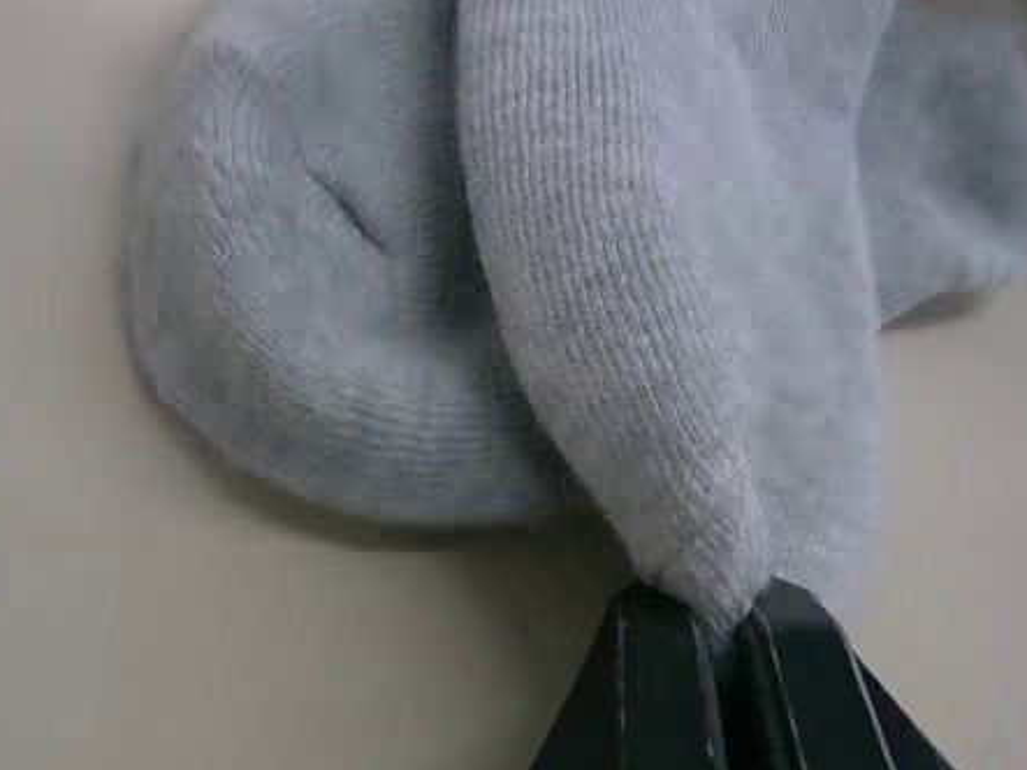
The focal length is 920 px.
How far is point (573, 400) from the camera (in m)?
0.082
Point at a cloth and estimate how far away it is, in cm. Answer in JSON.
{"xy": [666, 156], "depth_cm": 9.2}
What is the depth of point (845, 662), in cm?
7.3
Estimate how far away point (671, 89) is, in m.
0.100
